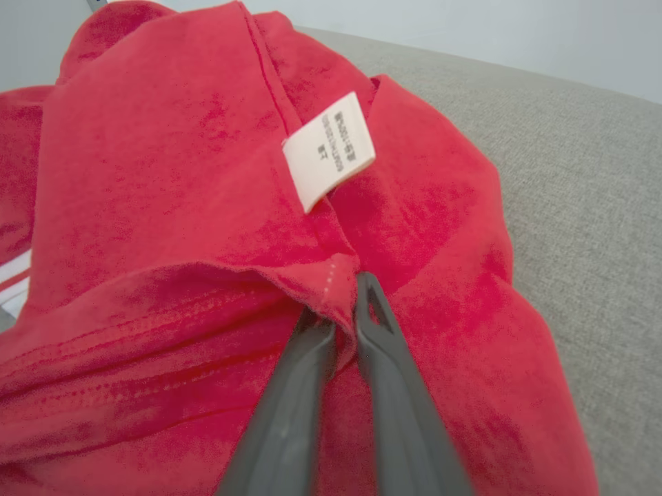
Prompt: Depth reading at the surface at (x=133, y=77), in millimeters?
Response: About 163 millimetres

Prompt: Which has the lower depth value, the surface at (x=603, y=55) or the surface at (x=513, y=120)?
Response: The surface at (x=513, y=120)

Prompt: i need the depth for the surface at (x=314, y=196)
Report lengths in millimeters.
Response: About 115 millimetres

